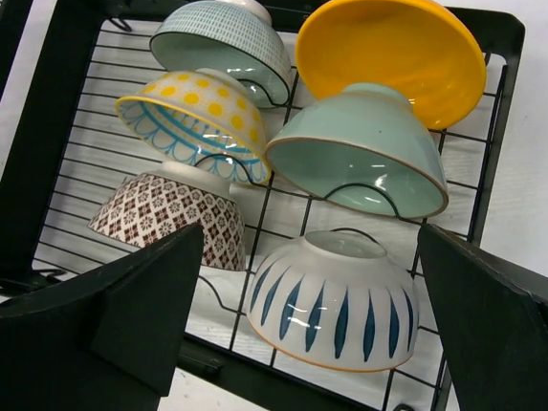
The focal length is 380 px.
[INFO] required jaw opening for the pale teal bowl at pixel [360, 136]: 9 centimeters.
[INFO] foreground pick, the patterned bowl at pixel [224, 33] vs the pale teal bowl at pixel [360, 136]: The pale teal bowl.
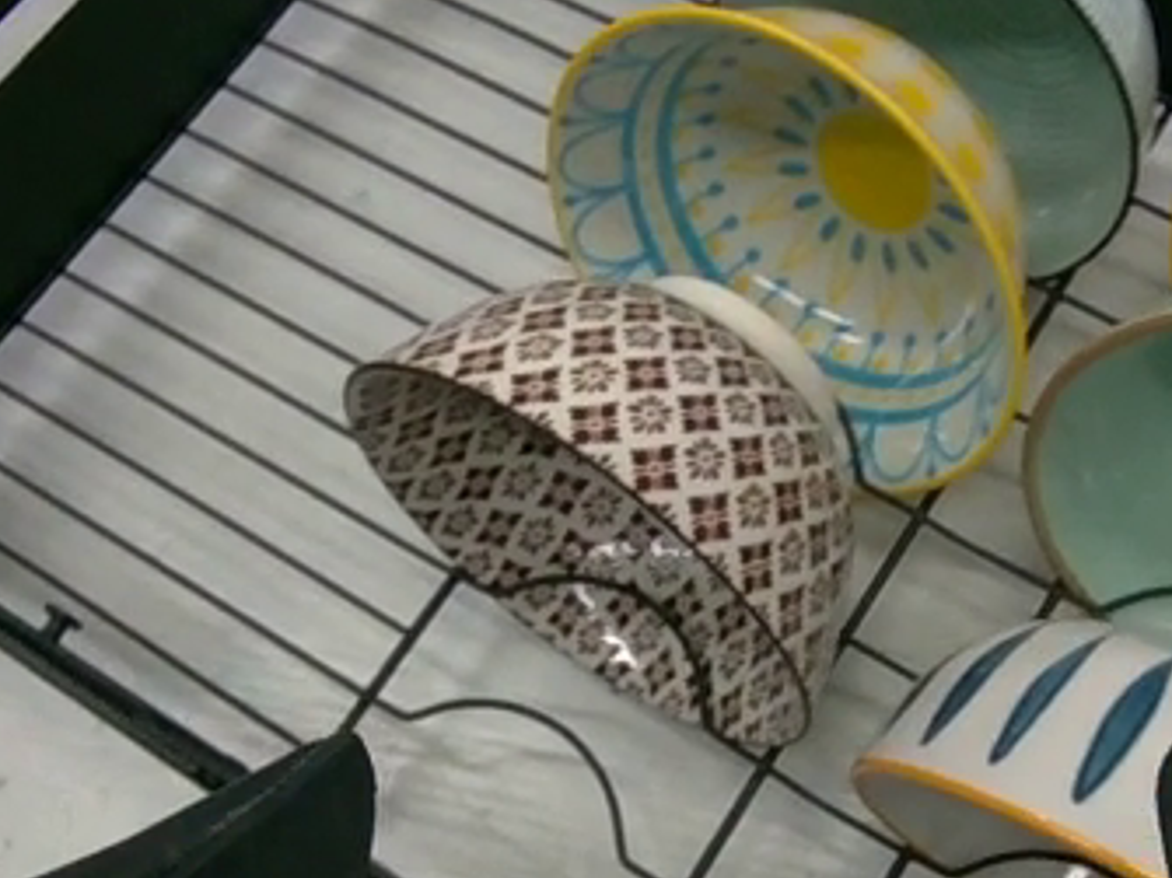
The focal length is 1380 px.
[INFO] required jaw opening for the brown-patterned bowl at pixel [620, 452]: 9 centimeters.
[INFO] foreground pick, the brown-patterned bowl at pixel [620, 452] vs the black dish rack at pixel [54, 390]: The brown-patterned bowl.
